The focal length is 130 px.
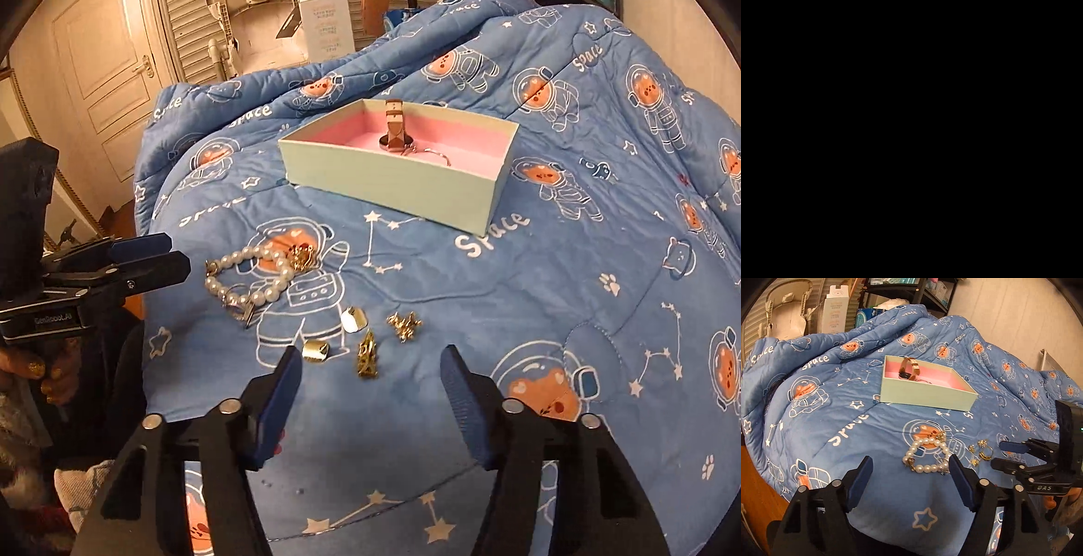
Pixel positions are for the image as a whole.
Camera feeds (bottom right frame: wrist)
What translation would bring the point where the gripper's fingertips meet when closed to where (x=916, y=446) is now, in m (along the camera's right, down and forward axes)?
(0.007, -0.002, 0.042)

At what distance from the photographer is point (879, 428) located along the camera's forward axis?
179mm

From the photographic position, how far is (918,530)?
0.097 m

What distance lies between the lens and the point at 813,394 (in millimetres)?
181

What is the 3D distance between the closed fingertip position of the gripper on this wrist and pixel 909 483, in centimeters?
3.2

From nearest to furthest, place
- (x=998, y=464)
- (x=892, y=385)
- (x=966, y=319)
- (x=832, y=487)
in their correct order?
(x=832, y=487)
(x=998, y=464)
(x=892, y=385)
(x=966, y=319)

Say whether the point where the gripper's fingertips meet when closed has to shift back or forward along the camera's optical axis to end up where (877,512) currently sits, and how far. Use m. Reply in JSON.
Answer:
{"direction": "back", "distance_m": 0.029}

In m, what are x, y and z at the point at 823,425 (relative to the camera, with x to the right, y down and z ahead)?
(-0.120, 0.005, 0.150)

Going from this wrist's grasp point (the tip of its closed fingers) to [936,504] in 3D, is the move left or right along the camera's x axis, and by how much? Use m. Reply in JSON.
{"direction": "right", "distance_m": 0.027}

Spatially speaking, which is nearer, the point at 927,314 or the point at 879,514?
the point at 879,514

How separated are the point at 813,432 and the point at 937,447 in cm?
17.5

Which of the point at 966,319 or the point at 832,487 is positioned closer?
the point at 832,487

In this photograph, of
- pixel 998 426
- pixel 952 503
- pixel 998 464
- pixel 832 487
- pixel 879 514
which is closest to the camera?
pixel 832 487

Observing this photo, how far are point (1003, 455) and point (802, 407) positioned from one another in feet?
1.225

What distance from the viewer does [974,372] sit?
1.622ft

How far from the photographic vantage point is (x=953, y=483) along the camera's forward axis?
0.143m

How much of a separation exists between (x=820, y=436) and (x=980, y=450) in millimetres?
247

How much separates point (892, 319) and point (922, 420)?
465 millimetres

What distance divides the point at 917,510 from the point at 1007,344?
1606mm

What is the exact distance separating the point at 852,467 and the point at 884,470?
0.035 m

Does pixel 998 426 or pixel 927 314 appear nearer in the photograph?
pixel 998 426

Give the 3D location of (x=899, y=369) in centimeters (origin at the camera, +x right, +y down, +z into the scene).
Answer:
(-3.4, -14.2, 33.7)

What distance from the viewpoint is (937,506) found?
11.8cm

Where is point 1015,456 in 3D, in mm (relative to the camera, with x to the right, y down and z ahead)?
(231, 78, 215)

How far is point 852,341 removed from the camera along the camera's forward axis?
0.303 m

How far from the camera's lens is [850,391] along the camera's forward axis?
0.221 metres

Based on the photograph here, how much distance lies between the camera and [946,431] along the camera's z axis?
0.213 meters
